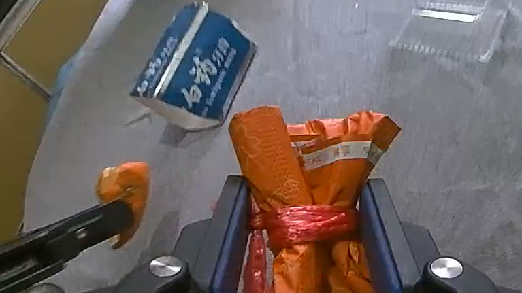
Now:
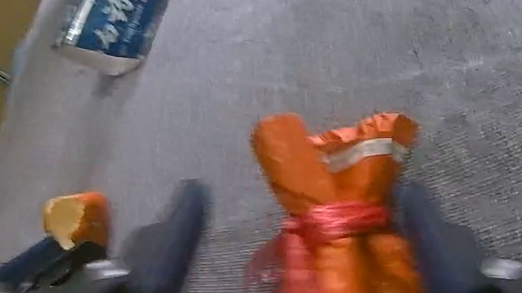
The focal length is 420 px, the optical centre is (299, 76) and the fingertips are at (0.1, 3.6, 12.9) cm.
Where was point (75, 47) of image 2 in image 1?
[159, 101]
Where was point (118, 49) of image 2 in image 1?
[200, 109]
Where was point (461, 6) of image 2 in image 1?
[519, 137]
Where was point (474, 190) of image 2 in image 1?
[514, 278]
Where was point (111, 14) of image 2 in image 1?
[196, 76]
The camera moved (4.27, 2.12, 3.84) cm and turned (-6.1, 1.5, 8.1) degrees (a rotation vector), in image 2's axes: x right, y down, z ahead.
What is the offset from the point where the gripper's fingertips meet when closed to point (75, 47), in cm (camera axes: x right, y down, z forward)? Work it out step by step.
Same point in image 1: (159, 101)
Lens distortion: too large to triangulate
Depth ≈ 25.0 cm
Right of the camera ≈ -14.9 cm
Down from the camera ≈ -1.9 cm
Offset = (right, down, depth) - fingertips = (-14.9, -1.9, 25.0) - (0.1, 3.6, 12.9) = (-15.0, -5.5, 12.1) cm
Would closing now pinch that exact spot? no
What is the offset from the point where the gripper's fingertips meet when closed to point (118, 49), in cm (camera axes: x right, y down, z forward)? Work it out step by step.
Same point in image 1: (200, 109)
Lens distortion: too large to triangulate
Depth ≈ 26.1 cm
Right of the camera ≈ -12.1 cm
Down from the camera ≈ -1.8 cm
Offset = (right, down, depth) - fingertips = (-12.1, -1.8, 26.1) - (0.1, 3.6, 12.9) = (-12.2, -5.4, 13.2) cm
Would closing now pinch that exact spot? no
